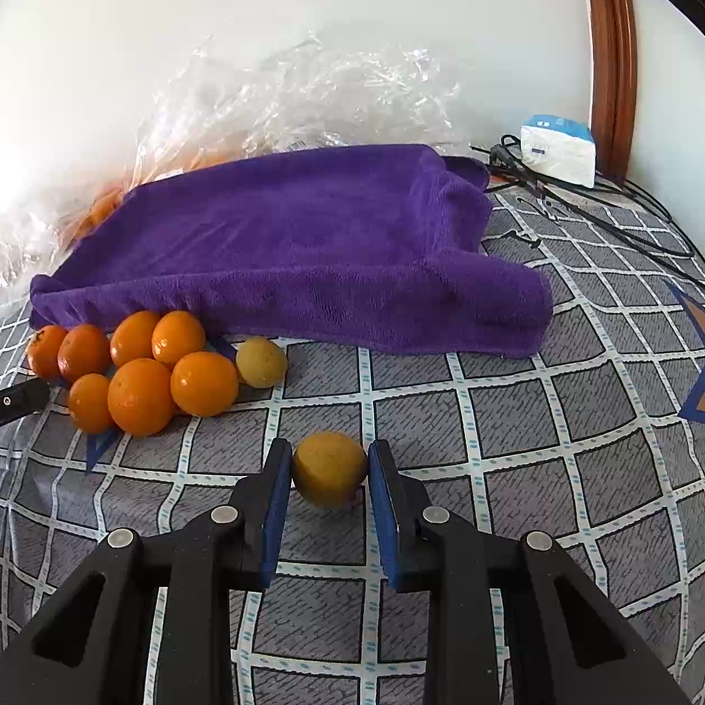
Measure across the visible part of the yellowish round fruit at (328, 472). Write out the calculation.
Actual size: about 2.7 cm
Edge pixels: (327, 508), (331, 430)
Size in the image = sqrt((331 - 327)^2 + (508 - 430)^2) = 78 px
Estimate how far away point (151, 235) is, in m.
0.30
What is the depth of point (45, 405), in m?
0.18
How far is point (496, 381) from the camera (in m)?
0.14
